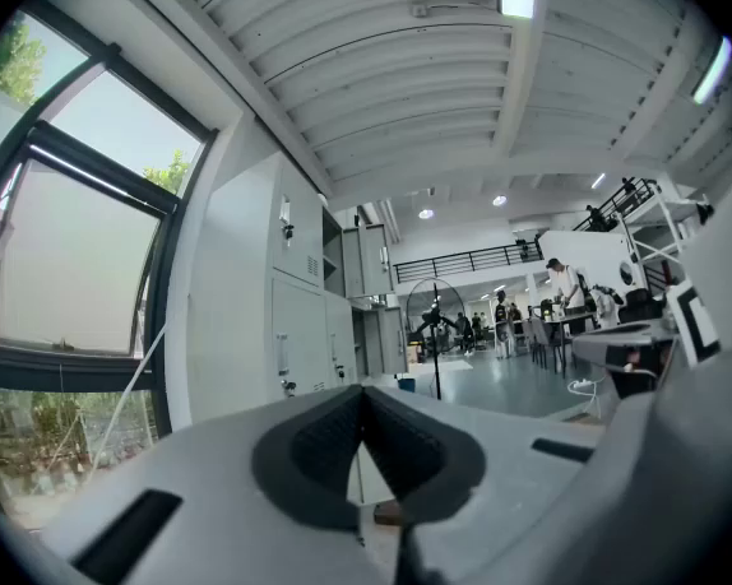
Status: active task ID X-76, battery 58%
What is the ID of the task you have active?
It's X-76.
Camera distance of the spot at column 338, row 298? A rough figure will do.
88 centimeters.
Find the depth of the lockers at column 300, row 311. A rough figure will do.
Its depth is about 58 centimeters.
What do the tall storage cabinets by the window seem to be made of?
They seem to be made of painted metal.
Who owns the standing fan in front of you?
I can't tell that from the photo.
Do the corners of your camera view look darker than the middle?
Yes, the corners fade to black, as they often do with a fisheye lens.
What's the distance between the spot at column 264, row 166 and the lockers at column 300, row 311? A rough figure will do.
Roughly 54 centimeters.
